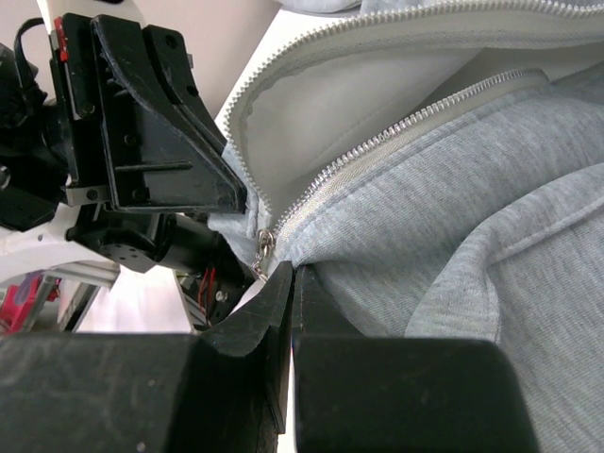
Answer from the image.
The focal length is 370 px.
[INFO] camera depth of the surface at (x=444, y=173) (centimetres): 14
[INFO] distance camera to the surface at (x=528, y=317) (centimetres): 14
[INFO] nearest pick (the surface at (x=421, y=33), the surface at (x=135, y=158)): surface at (x=421, y=33)
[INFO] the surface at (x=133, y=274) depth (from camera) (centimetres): 64
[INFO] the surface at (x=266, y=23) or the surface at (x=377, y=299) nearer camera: surface at (x=377, y=299)
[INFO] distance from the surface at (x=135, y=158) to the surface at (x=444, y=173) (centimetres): 16
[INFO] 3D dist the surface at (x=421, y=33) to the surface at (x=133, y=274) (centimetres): 63
